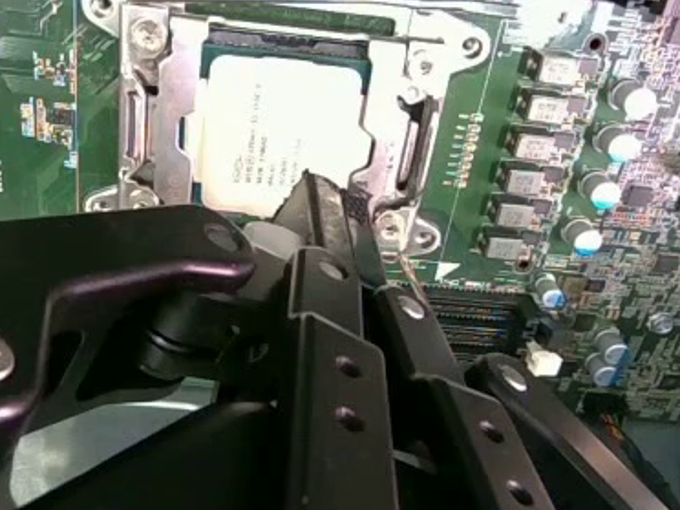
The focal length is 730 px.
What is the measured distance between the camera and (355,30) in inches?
7.20

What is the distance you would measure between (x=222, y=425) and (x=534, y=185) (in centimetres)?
14.3

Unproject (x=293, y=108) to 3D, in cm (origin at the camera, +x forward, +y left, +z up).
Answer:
(18.4, 1.2, 3.7)

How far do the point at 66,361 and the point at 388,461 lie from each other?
0.143 ft

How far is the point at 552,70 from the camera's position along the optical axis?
18.8 centimetres

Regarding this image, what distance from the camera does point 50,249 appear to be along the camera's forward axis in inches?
3.52

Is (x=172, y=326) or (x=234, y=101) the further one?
(x=234, y=101)

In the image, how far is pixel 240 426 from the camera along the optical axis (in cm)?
8.4

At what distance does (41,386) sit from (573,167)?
17.2cm

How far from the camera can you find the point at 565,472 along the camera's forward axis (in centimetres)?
10.3

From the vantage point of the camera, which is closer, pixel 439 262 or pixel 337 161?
pixel 337 161

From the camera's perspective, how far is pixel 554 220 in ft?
0.714

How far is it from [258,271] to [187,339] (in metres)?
0.017

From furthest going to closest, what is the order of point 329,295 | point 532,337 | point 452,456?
point 532,337, point 329,295, point 452,456

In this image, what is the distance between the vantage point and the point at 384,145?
19.2 cm

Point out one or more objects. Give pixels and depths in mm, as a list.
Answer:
- silvery cpu cover (130, 105): 182 mm

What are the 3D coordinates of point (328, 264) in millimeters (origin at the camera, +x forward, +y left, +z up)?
(121, 2, -2)

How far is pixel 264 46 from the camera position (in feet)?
0.586
